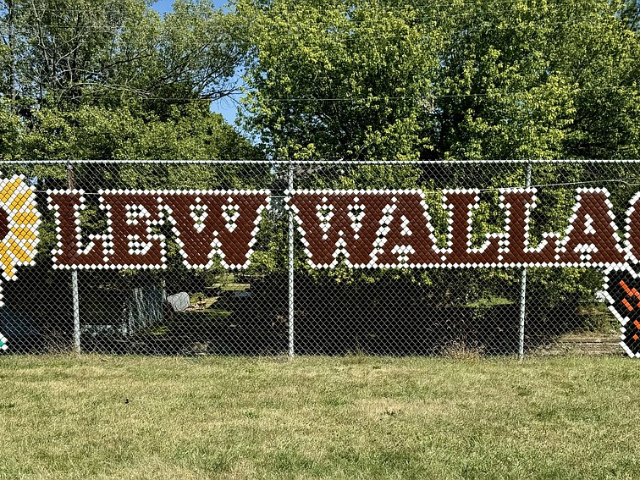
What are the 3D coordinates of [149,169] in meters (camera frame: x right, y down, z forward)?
(-2.59, -1.07, 8.50)

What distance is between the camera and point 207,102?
13523 mm

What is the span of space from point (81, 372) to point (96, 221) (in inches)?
74.3

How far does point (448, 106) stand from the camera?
944 cm

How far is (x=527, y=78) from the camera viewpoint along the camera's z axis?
925 centimetres

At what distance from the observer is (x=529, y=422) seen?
4389mm

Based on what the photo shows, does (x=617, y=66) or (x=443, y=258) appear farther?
(x=617, y=66)

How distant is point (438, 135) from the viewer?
958cm

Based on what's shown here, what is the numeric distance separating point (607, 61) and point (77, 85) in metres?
10.4

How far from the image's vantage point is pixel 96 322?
8.68 meters

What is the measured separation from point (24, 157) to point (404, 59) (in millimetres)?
6152

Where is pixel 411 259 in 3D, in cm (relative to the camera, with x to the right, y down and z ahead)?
(100, 21, 619)

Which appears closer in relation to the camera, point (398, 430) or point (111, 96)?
point (398, 430)

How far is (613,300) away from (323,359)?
10.9 feet

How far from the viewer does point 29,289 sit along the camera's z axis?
8.21 metres

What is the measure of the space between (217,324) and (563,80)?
24.3 ft

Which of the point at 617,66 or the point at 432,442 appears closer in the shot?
the point at 432,442

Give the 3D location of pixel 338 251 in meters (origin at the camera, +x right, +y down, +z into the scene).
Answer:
(0.20, 0.12, 6.18)

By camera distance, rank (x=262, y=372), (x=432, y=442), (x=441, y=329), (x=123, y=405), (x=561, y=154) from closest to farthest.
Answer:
1. (x=432, y=442)
2. (x=123, y=405)
3. (x=262, y=372)
4. (x=441, y=329)
5. (x=561, y=154)

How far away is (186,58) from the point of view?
1288 centimetres

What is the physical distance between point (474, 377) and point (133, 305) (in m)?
6.02

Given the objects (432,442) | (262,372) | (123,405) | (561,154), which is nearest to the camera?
(432,442)

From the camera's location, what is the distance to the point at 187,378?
18.3 feet
